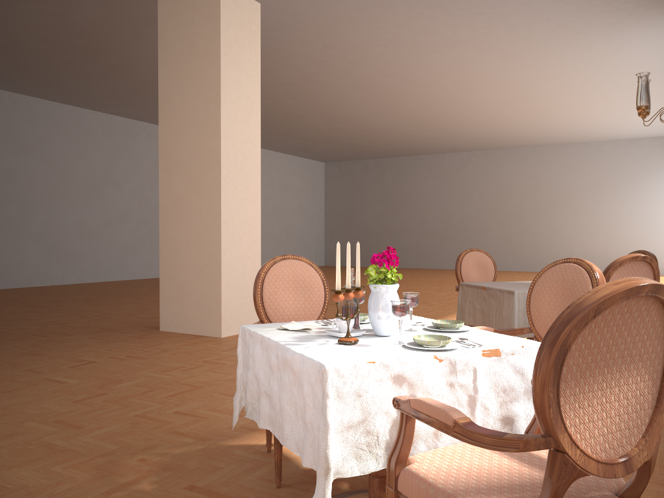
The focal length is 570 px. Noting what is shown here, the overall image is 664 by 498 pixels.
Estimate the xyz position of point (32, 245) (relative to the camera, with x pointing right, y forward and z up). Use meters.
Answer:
(-6.33, 12.13, 0.22)

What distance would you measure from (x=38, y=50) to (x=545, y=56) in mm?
8144

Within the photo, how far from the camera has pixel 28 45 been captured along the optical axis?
8896 millimetres

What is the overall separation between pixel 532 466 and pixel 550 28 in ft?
26.5

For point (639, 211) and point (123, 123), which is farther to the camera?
point (639, 211)

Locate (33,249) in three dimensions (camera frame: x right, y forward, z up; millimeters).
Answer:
(-6315, 12160, 127)

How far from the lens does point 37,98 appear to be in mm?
12193

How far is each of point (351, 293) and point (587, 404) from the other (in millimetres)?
801

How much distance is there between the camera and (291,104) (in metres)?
12.7

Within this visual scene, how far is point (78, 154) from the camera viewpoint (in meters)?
13.0

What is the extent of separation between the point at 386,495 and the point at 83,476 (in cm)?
154

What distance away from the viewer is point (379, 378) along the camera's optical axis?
5.14 feet

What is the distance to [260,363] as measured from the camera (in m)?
1.97

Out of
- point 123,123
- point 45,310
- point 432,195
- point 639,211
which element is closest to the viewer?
point 45,310

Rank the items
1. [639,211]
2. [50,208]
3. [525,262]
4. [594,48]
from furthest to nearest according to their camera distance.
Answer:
1. [525,262]
2. [639,211]
3. [50,208]
4. [594,48]

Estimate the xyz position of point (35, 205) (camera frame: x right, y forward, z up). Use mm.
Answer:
(-6285, 12182, 1076)

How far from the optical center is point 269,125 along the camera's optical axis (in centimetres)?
1506

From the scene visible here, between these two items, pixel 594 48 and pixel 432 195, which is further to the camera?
pixel 432 195

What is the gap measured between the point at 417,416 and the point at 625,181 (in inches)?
708

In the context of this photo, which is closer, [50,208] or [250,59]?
[250,59]

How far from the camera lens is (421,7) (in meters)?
7.40

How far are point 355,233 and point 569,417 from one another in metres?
20.6

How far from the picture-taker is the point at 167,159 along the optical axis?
623 centimetres
